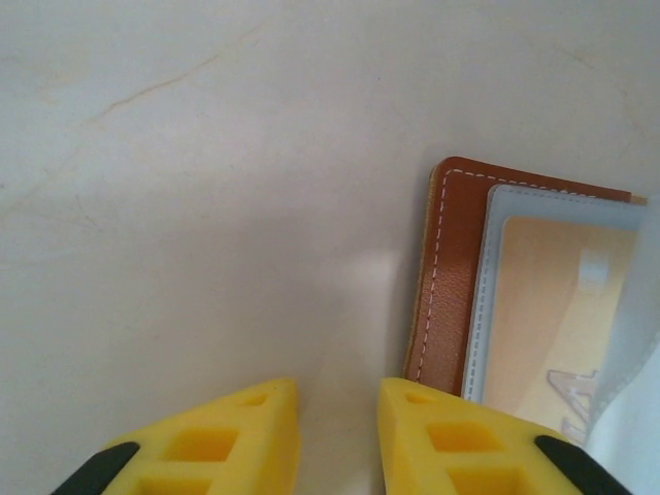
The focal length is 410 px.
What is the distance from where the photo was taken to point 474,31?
3.63 inches

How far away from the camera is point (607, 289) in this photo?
0.097 metres

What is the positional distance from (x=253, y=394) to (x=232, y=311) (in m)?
0.017

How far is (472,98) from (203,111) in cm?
6.0

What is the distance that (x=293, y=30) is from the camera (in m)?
0.083

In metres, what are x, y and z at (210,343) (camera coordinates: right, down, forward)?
(-0.024, 0.020, 0.083)

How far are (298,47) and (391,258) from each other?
0.049 meters

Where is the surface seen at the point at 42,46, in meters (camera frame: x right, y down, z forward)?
(-0.052, -0.036, 0.073)

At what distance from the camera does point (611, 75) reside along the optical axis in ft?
0.332

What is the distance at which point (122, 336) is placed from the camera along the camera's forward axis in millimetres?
79

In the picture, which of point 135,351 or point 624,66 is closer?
point 135,351

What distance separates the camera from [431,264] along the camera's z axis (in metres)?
0.089

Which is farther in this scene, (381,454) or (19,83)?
(381,454)

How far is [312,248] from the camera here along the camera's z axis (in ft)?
0.283

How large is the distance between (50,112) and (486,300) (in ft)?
0.311

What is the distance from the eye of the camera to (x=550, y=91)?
97 mm

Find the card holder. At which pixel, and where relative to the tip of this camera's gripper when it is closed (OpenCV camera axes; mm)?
(452,278), offset (25, -28, -5)

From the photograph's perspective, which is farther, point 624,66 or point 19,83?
point 624,66
